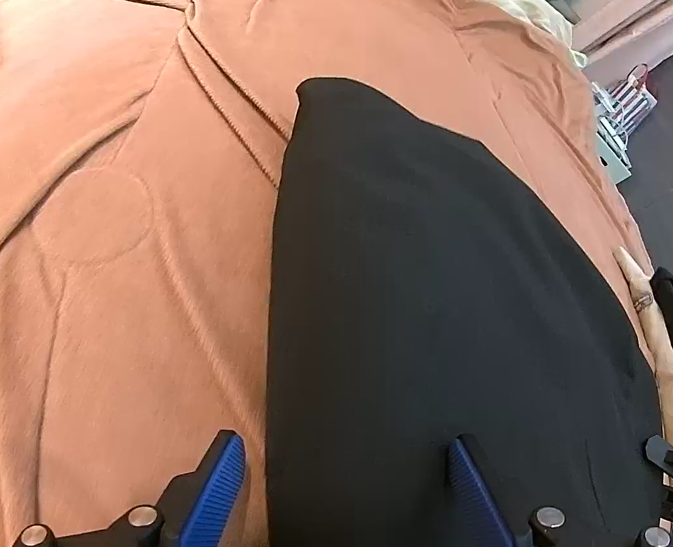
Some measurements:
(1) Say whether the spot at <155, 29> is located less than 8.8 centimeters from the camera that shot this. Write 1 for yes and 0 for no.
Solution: 0
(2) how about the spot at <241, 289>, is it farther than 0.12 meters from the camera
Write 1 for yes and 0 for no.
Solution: 1
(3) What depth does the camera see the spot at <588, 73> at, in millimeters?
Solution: 1274 millimeters.
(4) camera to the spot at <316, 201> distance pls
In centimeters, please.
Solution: 15.9 centimeters.
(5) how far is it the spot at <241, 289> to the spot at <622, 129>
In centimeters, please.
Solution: 189.7 centimeters
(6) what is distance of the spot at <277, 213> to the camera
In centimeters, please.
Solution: 16.6 centimeters, roughly.
